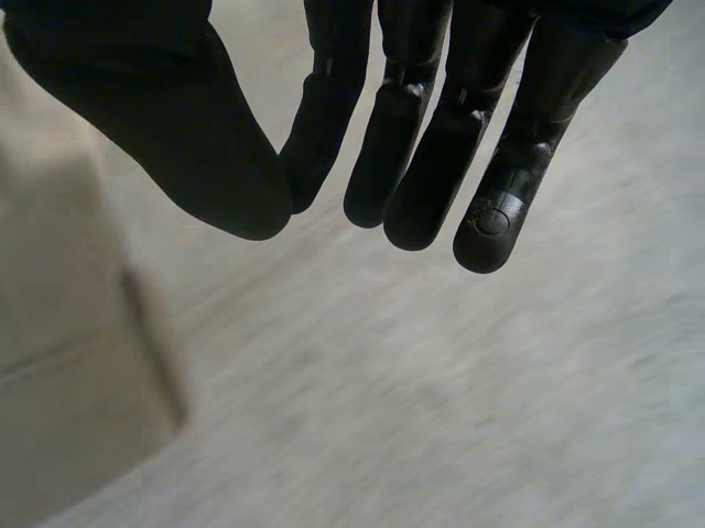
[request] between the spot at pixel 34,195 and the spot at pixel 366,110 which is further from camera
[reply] The spot at pixel 366,110 lies farther out.
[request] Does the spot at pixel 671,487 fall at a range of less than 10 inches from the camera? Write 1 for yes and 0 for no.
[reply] 0
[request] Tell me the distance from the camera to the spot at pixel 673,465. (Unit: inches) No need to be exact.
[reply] Around 23 inches.
